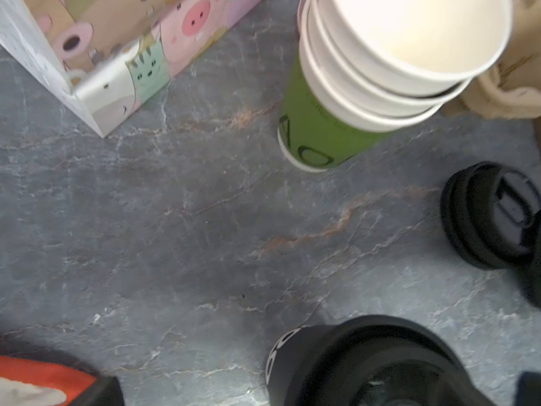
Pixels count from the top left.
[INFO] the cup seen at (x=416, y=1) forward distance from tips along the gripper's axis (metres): 0.117
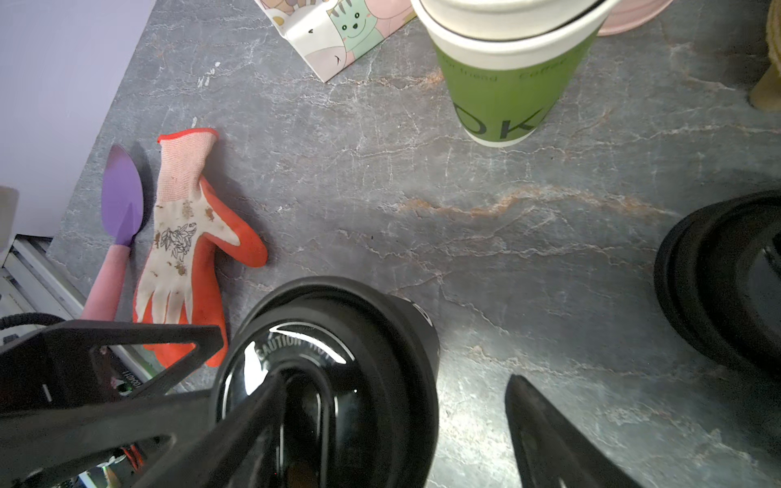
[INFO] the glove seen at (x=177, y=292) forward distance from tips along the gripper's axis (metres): 0.138
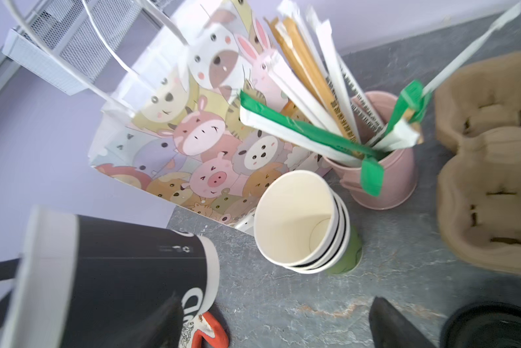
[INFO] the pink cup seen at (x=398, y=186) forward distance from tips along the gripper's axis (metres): 0.166
